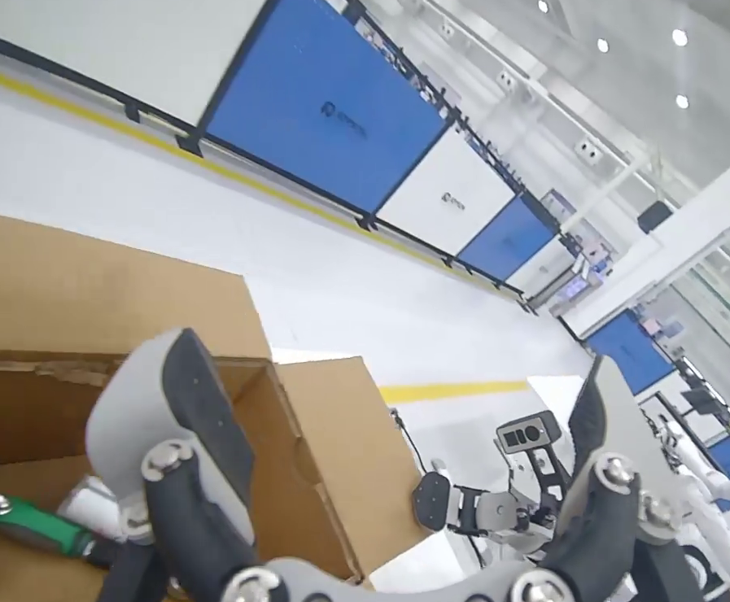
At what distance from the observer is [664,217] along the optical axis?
524.5 centimetres

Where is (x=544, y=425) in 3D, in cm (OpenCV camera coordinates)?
(19.9, 13.8, 40.4)

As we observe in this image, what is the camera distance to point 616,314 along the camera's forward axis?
5.988 m

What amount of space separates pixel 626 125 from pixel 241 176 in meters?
5.843

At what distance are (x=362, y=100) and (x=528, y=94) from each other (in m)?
4.773

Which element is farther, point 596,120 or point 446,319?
point 596,120

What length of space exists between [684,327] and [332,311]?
6.619 metres

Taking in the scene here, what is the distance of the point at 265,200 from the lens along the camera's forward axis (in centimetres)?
268.2

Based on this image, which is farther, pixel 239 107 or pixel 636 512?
pixel 239 107

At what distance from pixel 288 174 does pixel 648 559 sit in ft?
9.974

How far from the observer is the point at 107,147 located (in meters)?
1.935

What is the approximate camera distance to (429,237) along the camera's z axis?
4215 mm

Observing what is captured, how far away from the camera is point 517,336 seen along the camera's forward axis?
4.575m

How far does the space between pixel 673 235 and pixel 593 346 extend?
2230 mm

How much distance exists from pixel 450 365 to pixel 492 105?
16.421 ft

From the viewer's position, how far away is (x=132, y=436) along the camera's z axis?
79 mm

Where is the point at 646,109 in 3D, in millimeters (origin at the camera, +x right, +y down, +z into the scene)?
(4103, -2832, 5478)

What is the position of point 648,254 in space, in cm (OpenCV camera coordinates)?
(398.2, -67.8, 519.0)

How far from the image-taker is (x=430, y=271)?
4.050 meters

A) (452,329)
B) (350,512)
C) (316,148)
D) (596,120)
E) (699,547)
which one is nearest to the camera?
(350,512)

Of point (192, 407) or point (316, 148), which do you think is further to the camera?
point (316, 148)

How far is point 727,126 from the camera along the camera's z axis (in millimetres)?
4665

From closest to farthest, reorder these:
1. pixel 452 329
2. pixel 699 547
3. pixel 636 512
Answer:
pixel 636 512 < pixel 699 547 < pixel 452 329
